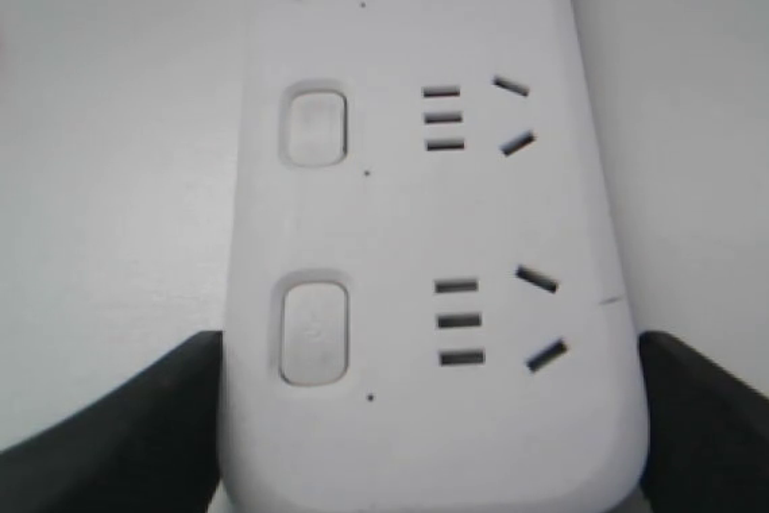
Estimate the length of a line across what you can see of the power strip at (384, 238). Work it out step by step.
True size ≈ 6.8 cm
Endpoints: (234, 238), (613, 238)
Size in pixels = 613 - 234 = 379 px
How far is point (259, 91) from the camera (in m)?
0.131
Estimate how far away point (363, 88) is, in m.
0.130
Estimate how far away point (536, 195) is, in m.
0.121
